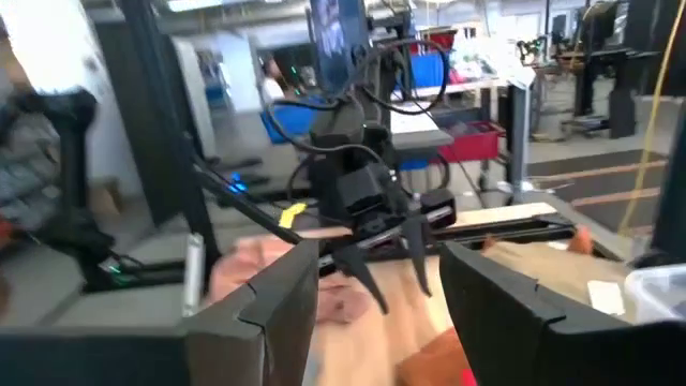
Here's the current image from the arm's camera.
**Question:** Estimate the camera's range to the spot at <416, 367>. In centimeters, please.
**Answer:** 42.4

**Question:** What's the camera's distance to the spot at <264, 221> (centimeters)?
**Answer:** 69.2

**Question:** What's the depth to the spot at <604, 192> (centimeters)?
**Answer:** 263.1

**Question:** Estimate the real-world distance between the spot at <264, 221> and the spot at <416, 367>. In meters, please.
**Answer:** 0.400

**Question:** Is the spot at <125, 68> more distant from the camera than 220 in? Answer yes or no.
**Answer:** No.

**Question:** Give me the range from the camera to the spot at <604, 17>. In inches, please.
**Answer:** 137.4

